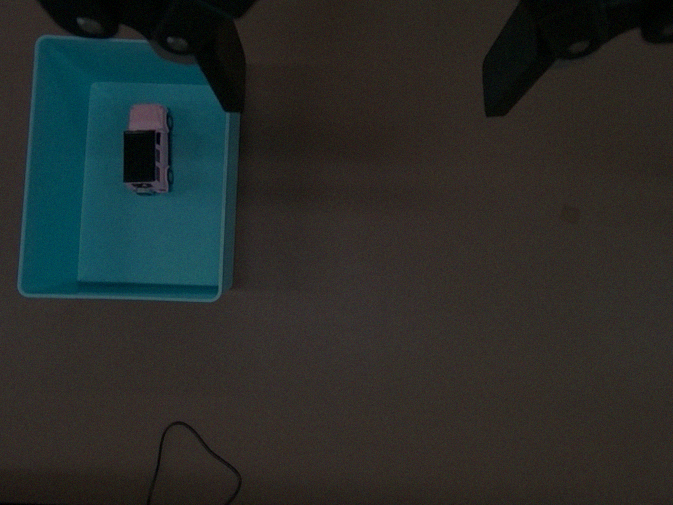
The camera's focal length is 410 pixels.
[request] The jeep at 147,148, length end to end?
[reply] approx. 12.5 centimeters
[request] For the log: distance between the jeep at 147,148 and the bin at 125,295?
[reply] approx. 19.7 centimeters
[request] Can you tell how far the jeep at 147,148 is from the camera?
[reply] approx. 53.6 centimeters
